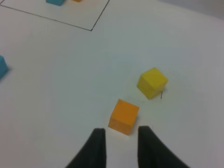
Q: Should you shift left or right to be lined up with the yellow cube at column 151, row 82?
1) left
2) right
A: 2
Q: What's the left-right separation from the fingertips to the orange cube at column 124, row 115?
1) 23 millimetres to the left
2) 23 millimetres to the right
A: 2
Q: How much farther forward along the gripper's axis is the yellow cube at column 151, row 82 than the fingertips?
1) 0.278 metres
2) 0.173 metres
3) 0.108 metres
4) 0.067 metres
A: 1
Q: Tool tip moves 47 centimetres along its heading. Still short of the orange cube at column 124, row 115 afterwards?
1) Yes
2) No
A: 2
